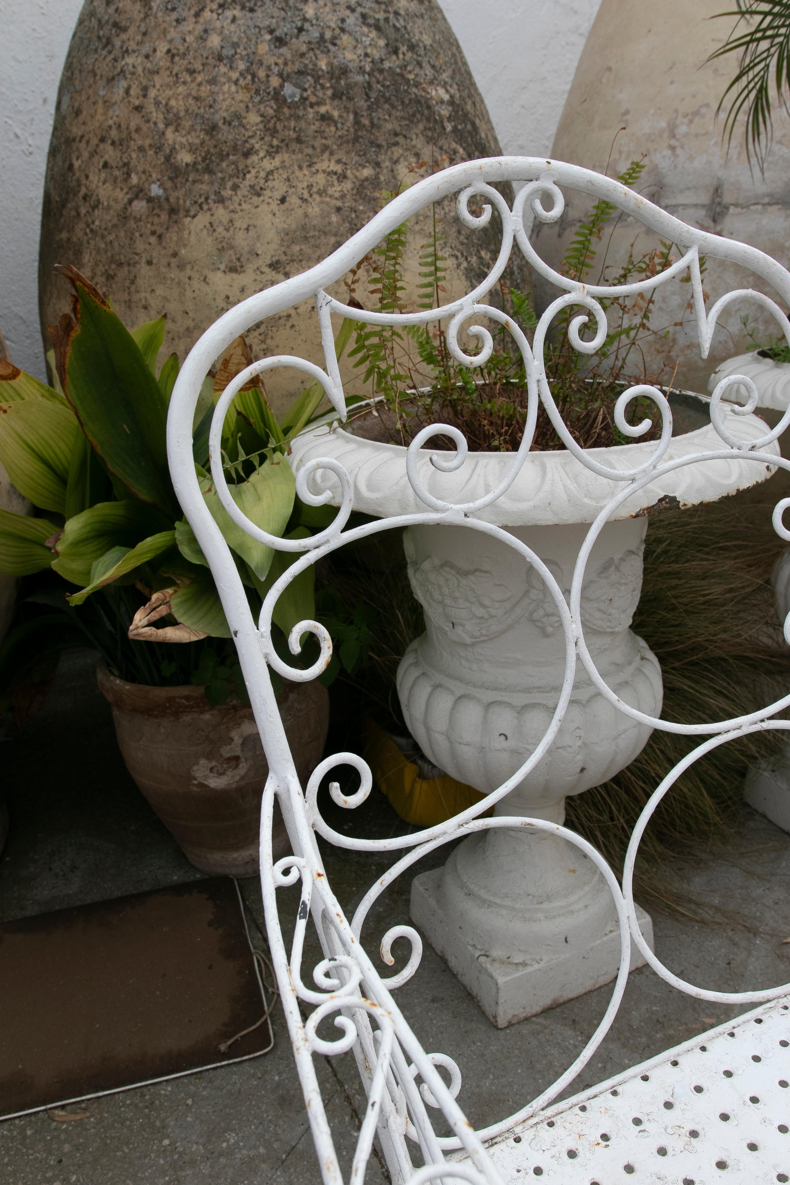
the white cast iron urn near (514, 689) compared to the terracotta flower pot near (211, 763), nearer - The white cast iron urn.
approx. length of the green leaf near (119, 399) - 0.30 m.
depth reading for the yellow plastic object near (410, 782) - 1.83 m.
